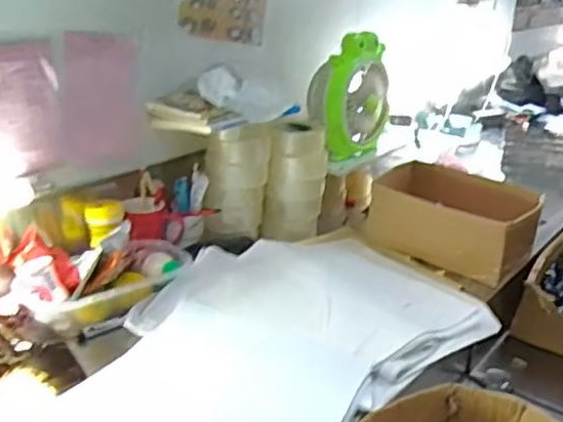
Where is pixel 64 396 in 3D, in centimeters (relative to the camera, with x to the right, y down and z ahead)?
(-27.9, 23.9, 88.1)

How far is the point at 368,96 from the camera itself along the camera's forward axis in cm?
145.8

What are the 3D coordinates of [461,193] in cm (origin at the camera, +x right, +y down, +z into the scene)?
(38.2, -3.8, 142.2)

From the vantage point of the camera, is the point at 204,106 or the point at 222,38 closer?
the point at 204,106

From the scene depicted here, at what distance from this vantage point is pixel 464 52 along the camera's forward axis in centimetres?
226.7

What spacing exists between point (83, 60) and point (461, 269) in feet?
2.449

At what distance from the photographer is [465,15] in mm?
2220

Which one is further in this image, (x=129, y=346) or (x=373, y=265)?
(x=373, y=265)

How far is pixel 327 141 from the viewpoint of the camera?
4.549 ft

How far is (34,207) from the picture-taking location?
1.107 m

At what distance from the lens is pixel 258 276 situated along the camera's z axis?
1.120m

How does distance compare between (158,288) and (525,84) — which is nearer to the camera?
(158,288)

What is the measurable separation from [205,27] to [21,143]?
0.450 metres

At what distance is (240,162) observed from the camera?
1.268m

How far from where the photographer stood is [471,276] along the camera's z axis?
47.82 inches

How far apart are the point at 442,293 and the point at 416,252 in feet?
0.540

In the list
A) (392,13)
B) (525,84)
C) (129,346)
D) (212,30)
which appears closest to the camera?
(129,346)

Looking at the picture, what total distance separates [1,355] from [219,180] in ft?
1.706

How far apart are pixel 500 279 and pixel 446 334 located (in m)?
0.252

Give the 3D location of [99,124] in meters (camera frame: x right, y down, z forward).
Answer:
(-0.317, -0.151, 1.197)

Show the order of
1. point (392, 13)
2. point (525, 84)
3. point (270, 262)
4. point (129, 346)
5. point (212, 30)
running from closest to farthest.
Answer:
point (129, 346) < point (270, 262) < point (212, 30) < point (392, 13) < point (525, 84)

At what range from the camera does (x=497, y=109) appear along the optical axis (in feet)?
7.917

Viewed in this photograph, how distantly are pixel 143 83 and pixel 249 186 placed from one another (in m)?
0.273
